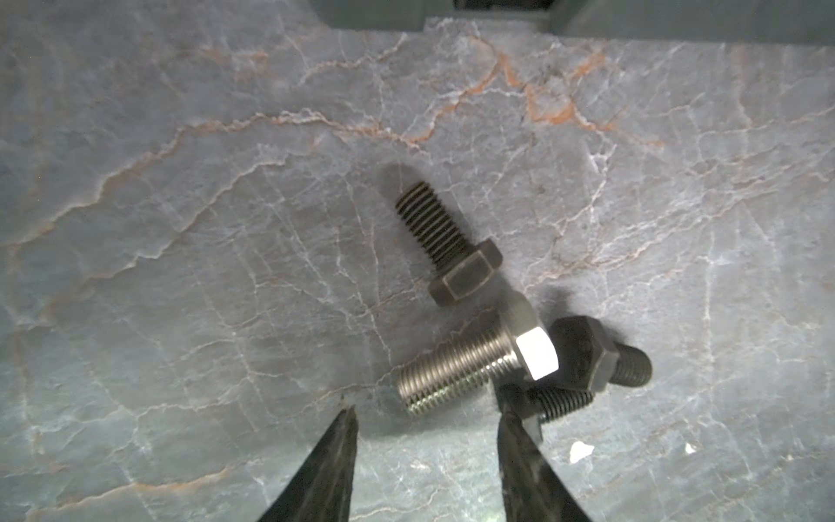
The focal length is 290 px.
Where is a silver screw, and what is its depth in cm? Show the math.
Location: (448, 372)
Edges: (413, 413), (542, 326)
Apparent size = sqrt((542 - 413)**2 + (413 - 326)**2) = 156 px
Actual size ~ 4.8 cm
Distance from the camera = focal length * actual size / apparent size = 290 * 4.8 / 156 = 8.9 cm
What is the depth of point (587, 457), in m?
0.115
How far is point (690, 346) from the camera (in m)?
0.110
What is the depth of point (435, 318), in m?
0.100
